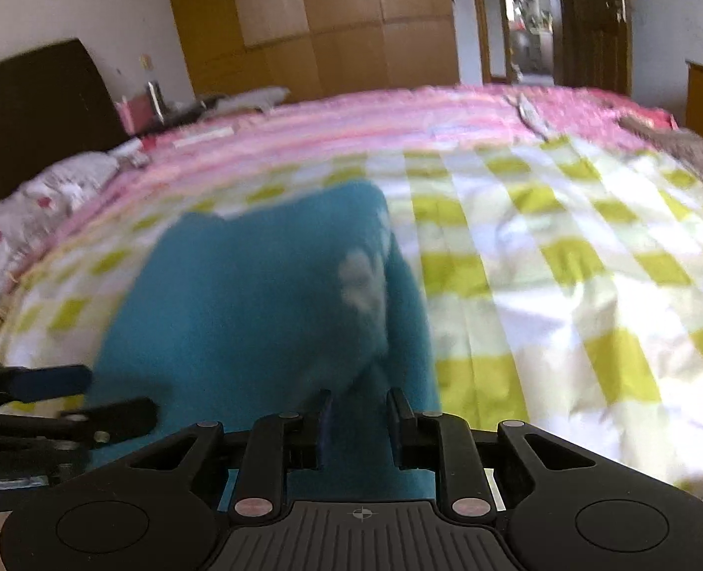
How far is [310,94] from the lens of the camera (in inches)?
79.61

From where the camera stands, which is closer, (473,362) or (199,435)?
(199,435)

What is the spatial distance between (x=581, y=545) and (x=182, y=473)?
74 millimetres

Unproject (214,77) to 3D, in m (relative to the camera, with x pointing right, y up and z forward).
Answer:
(-0.859, 1.315, 1.948)

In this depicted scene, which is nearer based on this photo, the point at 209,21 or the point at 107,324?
the point at 107,324

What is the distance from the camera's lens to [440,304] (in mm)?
267

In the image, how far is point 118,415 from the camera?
13.0 cm

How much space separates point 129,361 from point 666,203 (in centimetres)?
56.0

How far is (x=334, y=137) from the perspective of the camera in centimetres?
70.1

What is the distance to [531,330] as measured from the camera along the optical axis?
0.762ft

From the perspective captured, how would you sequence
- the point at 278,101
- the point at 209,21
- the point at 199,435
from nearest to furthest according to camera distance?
the point at 199,435 → the point at 278,101 → the point at 209,21

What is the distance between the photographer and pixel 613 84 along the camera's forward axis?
1.681 metres

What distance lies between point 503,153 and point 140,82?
1889 mm

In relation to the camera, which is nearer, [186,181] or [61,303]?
[61,303]

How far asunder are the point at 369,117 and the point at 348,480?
2.687 ft

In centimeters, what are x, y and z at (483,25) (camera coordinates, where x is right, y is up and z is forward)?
(89.8, 184.7, 201.2)

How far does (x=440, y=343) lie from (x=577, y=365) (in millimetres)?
94

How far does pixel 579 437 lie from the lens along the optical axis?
16.4 cm

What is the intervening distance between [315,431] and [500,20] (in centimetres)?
390.3

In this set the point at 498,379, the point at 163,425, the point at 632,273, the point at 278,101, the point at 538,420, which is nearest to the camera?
the point at 163,425

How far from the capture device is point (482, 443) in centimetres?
8.1

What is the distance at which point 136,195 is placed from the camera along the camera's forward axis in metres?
0.741

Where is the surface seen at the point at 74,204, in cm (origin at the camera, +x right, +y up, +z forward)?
(-65.6, 20.3, 68.3)
